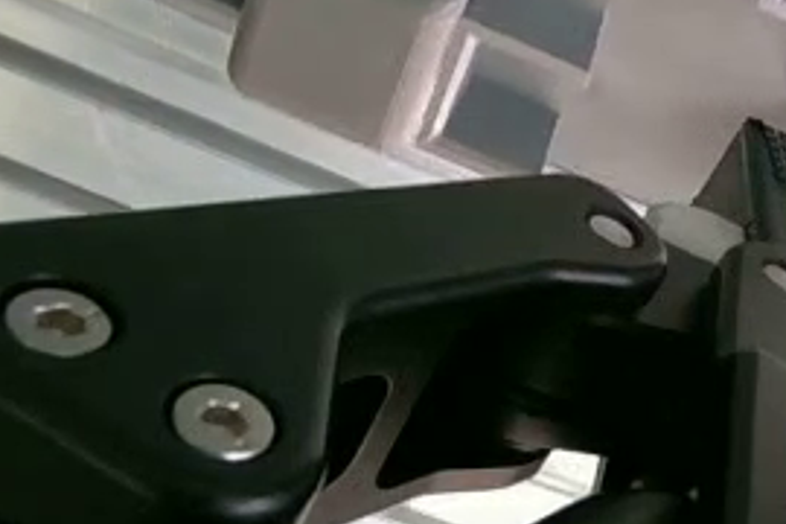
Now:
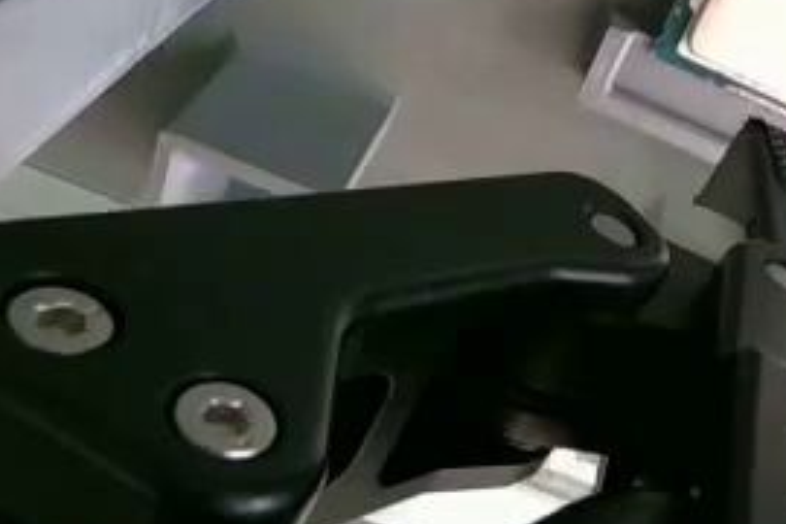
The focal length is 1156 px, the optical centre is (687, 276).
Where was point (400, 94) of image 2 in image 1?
[610, 5]
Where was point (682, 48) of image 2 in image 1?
out of view
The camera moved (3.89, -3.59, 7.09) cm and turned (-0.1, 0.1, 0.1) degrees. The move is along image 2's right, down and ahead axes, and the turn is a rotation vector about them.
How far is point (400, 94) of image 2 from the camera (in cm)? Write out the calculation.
Same point in image 1: (610, 5)
Lens distortion: small
Without the rotation = (610, 5) rotated by (0.1, -0.1, -0.1) degrees = (607, 3)
Disparity in x = 607 - 400 = 207 px
Pixels from centre = 607 - 687 = -80 px
Depth = (focal length * move right - pixels from centre * move ahead) / disparity = (1156 * 3.89 - (-80) * 7.09) / 207 = (4496.84 - (-567.2)) / 207 = 5064.04 / 207 = 24.5 cm
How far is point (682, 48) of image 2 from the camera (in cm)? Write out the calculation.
Same point in image 1: out of view, so can't triangulate
Depth by eye ≈ 21.9 cm
